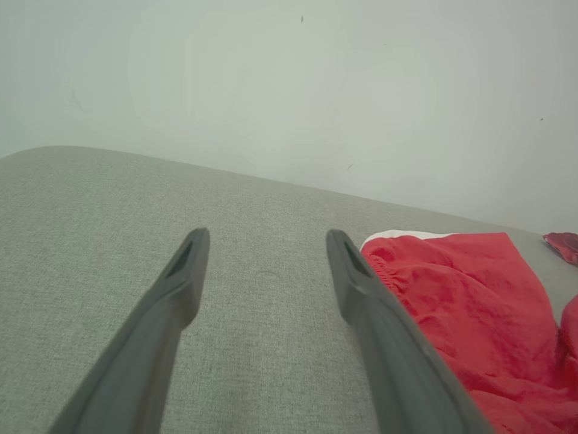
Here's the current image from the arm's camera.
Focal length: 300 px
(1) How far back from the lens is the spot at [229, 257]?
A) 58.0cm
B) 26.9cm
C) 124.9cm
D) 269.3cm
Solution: B
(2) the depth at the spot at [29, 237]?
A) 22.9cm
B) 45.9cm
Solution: A
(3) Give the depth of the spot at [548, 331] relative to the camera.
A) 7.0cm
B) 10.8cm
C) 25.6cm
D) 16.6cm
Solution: C
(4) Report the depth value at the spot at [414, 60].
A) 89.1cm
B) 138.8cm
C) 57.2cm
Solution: C
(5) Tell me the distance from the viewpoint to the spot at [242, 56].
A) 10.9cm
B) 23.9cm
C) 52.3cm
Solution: C
